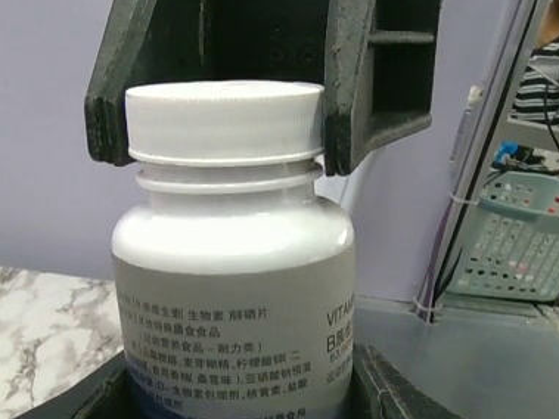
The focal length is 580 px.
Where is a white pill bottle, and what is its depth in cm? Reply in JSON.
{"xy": [235, 263], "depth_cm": 9.9}
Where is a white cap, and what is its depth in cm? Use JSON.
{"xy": [235, 123], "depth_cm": 9.5}
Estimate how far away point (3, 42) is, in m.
0.671
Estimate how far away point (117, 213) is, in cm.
78.2
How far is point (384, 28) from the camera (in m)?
0.162
